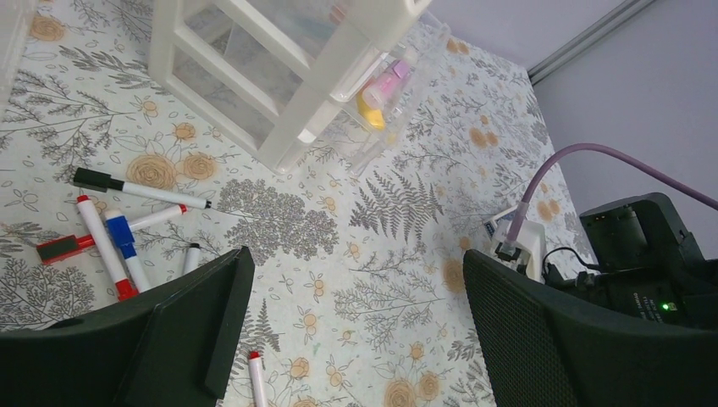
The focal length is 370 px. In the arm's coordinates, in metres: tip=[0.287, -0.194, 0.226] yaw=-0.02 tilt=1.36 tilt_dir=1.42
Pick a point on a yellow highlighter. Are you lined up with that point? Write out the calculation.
Yellow highlighter: pixel (378, 116)
Going straight down, the gripper lands at: (226, 321)
Offset right in the picture ≈ 0.093 m
Offset up in the picture ≈ 0.191 m
Picture right, in the arm's axes = (cos(yaw), sin(yaw)) = (cos(-0.02), sin(-0.02)) = (1.000, -0.020)
Picture up, in the arm's axes = (-sin(yaw), cos(yaw)) = (0.020, 1.000)
Move = offset right × picture right + offset up × picture up = 0.093 × (1.000, -0.020) + 0.191 × (0.020, 1.000) = (0.097, 0.189) m
Target = tip + move = (0.287, -0.194) + (0.097, 0.189) = (0.384, -0.005) m
Distance to move = √(0.097² + 0.189²) = 0.212 m
Lined up (within 0.02 m)? 0.212 ≥ 0.02, so no
